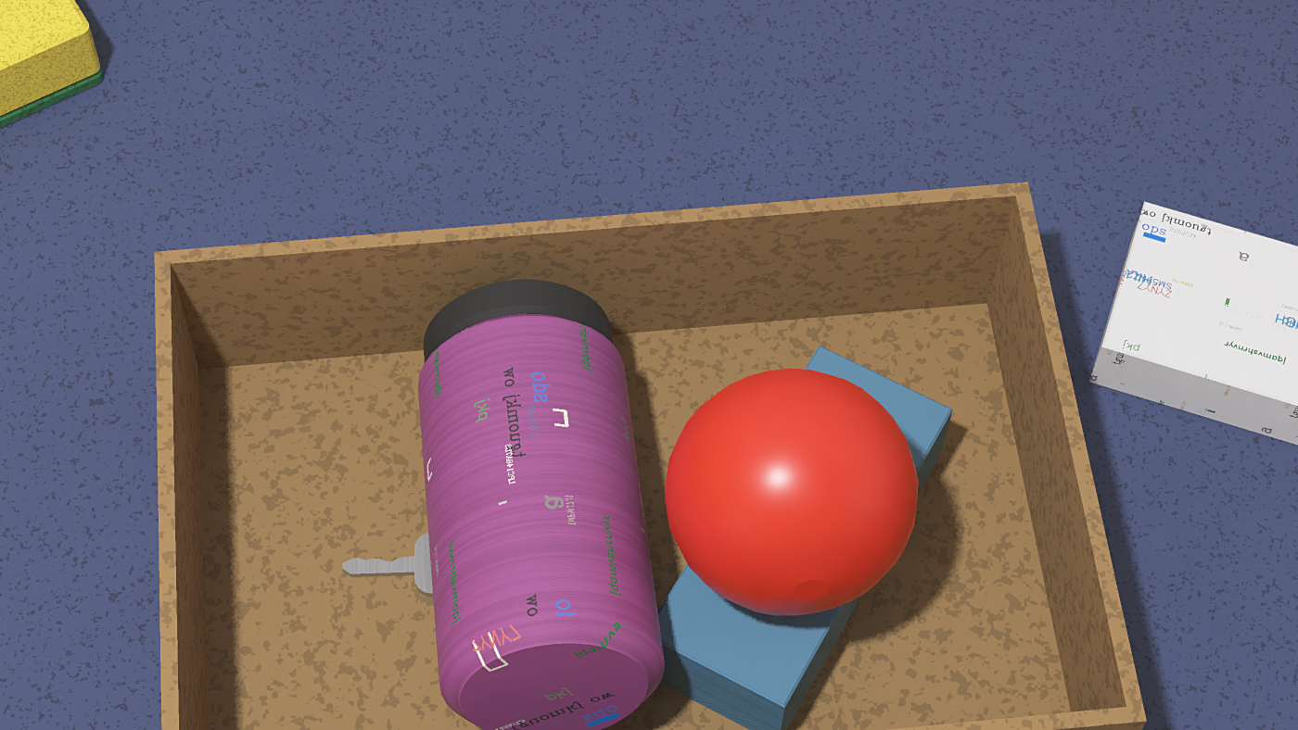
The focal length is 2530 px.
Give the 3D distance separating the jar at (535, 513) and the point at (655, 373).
About 13.4 cm.
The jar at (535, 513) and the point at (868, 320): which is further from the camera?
The point at (868, 320).
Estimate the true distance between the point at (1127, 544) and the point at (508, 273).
About 23.8 cm.
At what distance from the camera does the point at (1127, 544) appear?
About 88.9 cm.
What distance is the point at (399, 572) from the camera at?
About 87.2 cm.
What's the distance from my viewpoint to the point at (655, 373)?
About 91.6 cm.
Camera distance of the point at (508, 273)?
About 87.9 cm.
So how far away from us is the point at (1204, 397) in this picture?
About 90.4 cm.
